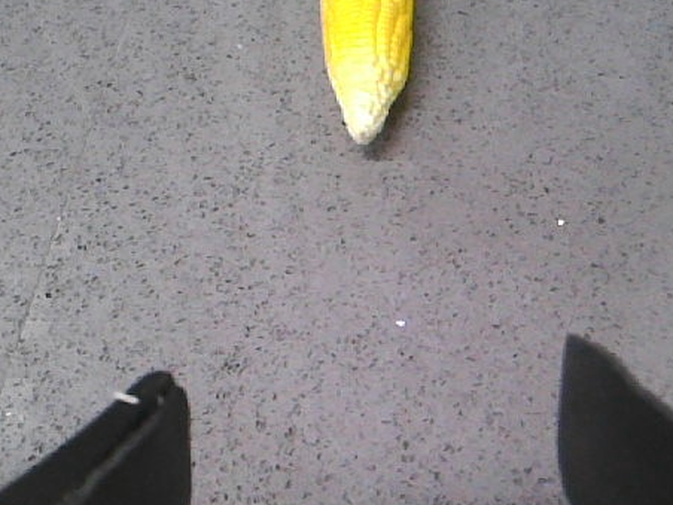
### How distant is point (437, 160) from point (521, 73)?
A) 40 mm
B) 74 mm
B)

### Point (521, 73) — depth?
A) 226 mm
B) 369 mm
B)

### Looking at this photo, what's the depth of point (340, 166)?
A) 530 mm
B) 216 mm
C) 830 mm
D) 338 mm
D)

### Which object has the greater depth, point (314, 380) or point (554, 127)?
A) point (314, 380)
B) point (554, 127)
B)

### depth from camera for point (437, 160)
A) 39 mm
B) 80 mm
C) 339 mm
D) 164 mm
C)

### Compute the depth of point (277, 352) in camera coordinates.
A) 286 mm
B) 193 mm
A)

